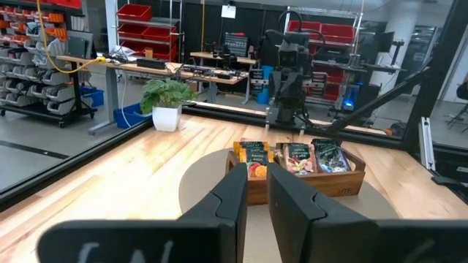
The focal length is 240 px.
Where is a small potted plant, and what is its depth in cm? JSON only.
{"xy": [166, 93], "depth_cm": 58.5}
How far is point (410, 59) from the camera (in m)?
3.877
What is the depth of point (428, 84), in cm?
62.1
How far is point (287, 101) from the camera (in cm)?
72.5
